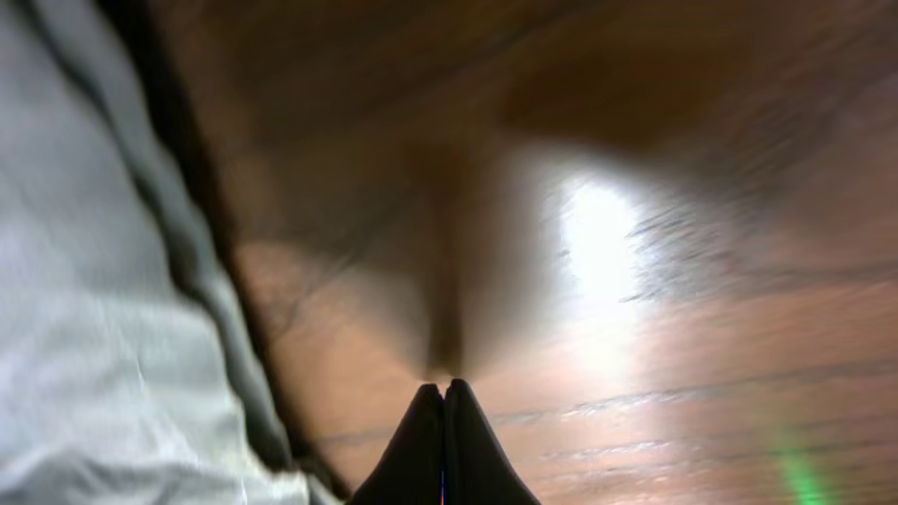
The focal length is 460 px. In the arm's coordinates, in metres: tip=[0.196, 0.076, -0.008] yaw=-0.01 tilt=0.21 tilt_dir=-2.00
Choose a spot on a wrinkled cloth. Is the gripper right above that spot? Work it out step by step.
Wrinkled cloth: at (135, 387)
Spot straight below the gripper: (447, 385)
Error right in the image ~ -0.072 m
Error up in the image ~ -0.003 m
Image right, in the arm's axes = (cos(yaw), sin(yaw)) = (cos(-0.01), sin(-0.01)) = (1.000, -0.010)
Image up, in the arm's axes = (-sin(yaw), cos(yaw)) = (0.010, 1.000)
Move = error right * image right + error up * image up = -0.072 * (1.000, -0.010) + (-0.003) * (0.010, 1.000) = (-0.072, -0.002) m
Target = tip + move = (0.196, 0.076) + (-0.072, -0.002) = (0.124, 0.074) m
Length of the move = sqrt((-0.072)**2 + (-0.002)**2) = 0.072 m
Lined up (within 0.02 m)? 0.072 >= 0.02, so no
